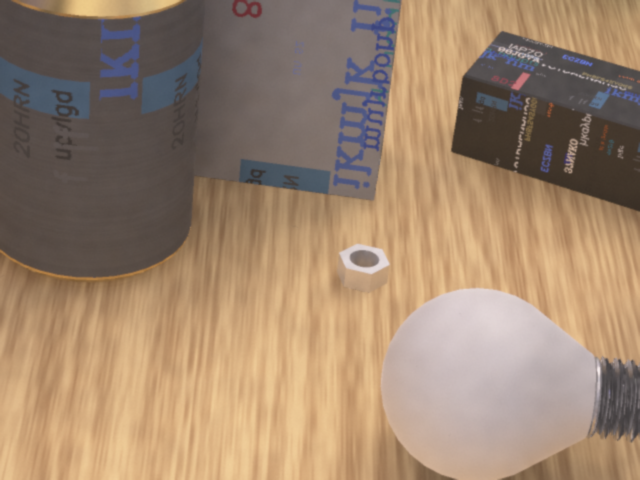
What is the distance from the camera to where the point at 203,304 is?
62.1cm

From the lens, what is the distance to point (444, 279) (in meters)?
0.65

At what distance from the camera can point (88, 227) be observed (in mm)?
607

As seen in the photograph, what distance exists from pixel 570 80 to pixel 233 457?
0.23 metres

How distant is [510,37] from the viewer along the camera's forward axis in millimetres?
725

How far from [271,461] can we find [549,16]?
13.25 inches

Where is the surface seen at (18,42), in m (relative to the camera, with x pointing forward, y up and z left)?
(0.574, 0.063, 0.096)

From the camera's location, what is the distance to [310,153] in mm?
674

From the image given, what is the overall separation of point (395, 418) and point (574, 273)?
0.465 ft

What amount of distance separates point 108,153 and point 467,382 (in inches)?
5.86

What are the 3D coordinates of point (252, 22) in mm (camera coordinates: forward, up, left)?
(646, 78, 24)

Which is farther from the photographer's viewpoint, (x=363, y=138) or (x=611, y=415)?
(x=363, y=138)

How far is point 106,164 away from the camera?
0.59m

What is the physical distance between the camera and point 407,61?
77.6 cm

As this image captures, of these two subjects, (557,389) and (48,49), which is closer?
(557,389)

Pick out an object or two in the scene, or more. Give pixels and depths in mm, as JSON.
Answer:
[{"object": "nut", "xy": [363, 268], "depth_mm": 632}]

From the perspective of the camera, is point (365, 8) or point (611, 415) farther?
point (365, 8)

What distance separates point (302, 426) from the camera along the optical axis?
573 mm
